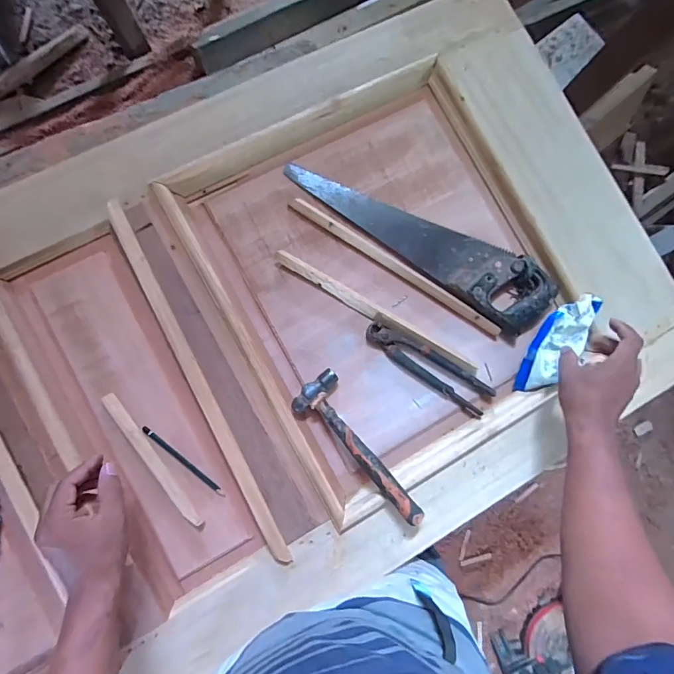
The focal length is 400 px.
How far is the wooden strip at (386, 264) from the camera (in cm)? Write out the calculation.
Opposite edges: (292, 200), (499, 331)
Actual size across the view ≈ 38.7 cm
Size in pixels = √((499 − 292)² + (331 − 200)²) = 245 px
Depth = focal length × actual size ÷ size in pixels = 400 × 38.7 ÷ 245 = 63.2 cm
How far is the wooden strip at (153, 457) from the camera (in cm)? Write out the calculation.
Opposite edges: (105, 395), (202, 527)
Actual size across the view ≈ 23.0 cm
Size in pixels = √((202 − 105)² + (527 − 395)²) = 164 px
Depth = focal length × actual size ÷ size in pixels = 400 × 23.0 ÷ 164 = 56.1 cm
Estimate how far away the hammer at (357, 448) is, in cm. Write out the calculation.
Opposite edges: (319, 375), (416, 527)
Actual size across the view ≈ 26.0 cm
Size in pixels = √((416 − 319)² + (527 − 375)²) = 180 px
Depth = focal length × actual size ÷ size in pixels = 400 × 26.0 ÷ 180 = 57.8 cm
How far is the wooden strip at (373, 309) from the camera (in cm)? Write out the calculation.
Opposite edges: (275, 253), (475, 373)
Actual size across the view ≈ 36.0 cm
Size in pixels = √((475 − 275)² + (373 − 253)²) = 233 px
Depth = focal length × actual size ÷ size in pixels = 400 × 36.0 ÷ 233 = 61.8 cm
